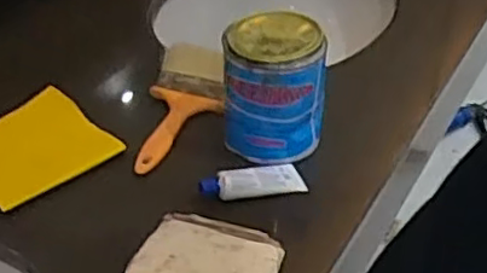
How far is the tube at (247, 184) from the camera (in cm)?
74.5
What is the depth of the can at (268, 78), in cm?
77.2
